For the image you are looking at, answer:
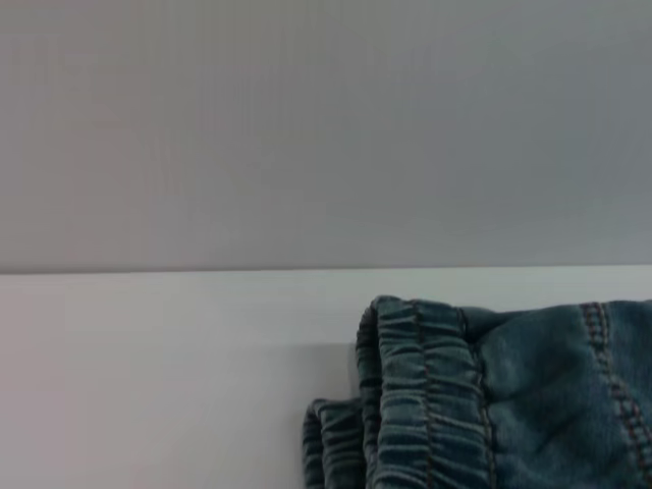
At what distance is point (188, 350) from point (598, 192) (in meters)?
0.26

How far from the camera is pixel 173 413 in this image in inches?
12.18

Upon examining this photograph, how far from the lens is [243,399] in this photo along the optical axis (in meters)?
0.32

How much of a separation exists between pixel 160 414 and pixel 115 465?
0.03 meters

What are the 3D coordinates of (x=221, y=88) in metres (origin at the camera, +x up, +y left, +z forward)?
(0.082, 0.050, 0.318)

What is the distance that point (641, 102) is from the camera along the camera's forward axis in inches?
13.27

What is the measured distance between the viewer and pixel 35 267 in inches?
15.54

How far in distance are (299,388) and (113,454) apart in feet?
0.31

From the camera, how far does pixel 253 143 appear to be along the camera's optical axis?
34.2cm

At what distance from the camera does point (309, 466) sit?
0.937 ft

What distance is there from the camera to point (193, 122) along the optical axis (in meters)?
0.33

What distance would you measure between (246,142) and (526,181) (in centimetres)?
16.6

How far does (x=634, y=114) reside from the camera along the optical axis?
0.34 m

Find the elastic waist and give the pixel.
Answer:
(418, 409)

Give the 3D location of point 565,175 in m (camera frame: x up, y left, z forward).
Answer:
(0.043, -0.145, 0.368)
